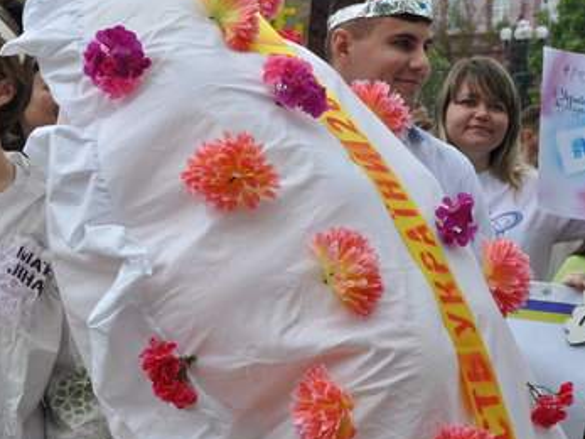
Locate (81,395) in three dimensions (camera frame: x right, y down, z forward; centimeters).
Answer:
(-47, 39, 344)

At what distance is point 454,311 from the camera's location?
2.94 m

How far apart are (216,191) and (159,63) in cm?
35

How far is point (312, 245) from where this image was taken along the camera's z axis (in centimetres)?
290

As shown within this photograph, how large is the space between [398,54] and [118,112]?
143 centimetres

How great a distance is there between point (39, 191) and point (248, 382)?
861 millimetres

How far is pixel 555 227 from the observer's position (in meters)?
5.95

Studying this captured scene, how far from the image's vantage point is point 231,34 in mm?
3129

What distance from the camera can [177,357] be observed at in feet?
9.60

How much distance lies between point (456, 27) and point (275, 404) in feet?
142

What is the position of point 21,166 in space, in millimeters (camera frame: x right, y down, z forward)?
(-627, -123, 3564)

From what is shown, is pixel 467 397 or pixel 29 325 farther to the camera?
pixel 29 325

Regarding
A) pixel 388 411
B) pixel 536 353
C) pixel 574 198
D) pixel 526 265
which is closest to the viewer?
pixel 388 411

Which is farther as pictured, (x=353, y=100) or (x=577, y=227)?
(x=577, y=227)

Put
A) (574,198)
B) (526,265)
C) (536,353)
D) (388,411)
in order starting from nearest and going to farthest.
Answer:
(388,411) → (526,265) → (536,353) → (574,198)

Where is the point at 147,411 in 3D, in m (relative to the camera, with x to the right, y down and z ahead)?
(-0.28, 0.37, 3.00)

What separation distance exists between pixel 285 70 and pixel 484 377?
28.3 inches

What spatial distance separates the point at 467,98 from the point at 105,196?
294 centimetres

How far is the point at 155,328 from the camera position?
117 inches

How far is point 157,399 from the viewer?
300 centimetres

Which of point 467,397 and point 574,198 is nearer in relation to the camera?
point 467,397

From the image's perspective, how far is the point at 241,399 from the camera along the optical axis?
2.92 metres

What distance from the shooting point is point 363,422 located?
281 centimetres
